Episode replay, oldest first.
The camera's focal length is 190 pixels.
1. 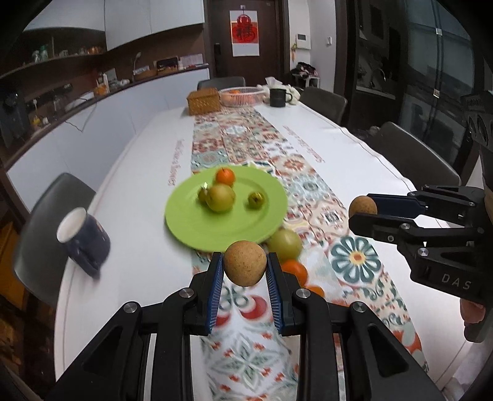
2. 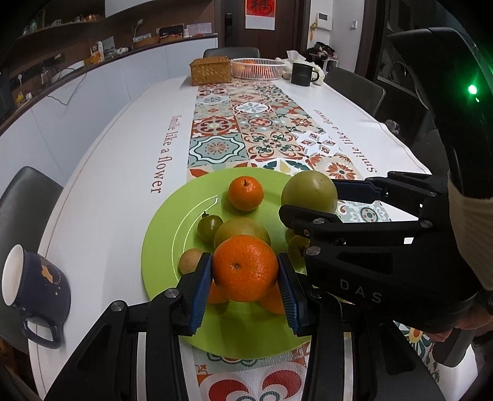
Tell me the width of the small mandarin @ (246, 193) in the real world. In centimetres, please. about 4.1 cm
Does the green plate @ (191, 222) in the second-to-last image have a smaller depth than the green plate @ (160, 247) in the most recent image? no
